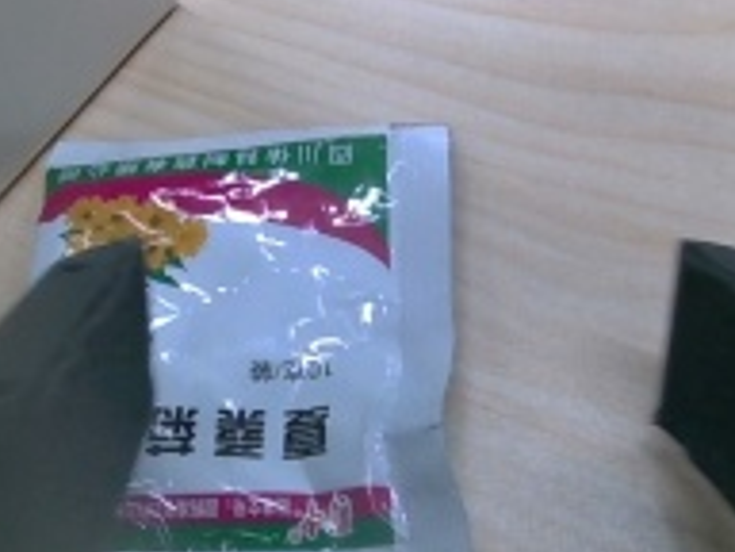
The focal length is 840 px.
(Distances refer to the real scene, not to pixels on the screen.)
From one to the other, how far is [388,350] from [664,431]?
0.04m

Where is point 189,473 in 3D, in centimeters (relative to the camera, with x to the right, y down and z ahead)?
(-2.1, 2.3, 9.6)

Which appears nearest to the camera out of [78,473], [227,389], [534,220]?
[78,473]

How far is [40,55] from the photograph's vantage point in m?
0.14

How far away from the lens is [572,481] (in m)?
0.11

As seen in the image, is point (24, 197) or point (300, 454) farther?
point (24, 197)

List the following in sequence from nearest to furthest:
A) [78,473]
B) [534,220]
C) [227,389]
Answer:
1. [78,473]
2. [227,389]
3. [534,220]

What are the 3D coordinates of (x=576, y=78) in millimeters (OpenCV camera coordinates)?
(36, -35, 146)

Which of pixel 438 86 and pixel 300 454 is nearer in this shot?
pixel 300 454

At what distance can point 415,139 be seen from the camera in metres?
0.14

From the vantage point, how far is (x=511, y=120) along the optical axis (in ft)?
0.47

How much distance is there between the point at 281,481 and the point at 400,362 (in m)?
0.02

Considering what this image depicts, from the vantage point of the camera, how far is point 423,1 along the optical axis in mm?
161

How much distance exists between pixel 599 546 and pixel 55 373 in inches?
2.75

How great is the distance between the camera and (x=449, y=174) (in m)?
0.14

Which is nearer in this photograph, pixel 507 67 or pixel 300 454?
pixel 300 454

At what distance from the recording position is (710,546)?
104 millimetres

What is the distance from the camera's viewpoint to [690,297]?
0.09 meters

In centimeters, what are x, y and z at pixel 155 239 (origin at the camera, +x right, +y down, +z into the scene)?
(-3.2, -0.6, 12.5)

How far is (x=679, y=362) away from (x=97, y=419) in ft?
0.20

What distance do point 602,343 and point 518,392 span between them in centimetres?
1.4

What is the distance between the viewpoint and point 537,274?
12.7cm

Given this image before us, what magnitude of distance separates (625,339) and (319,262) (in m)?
0.04
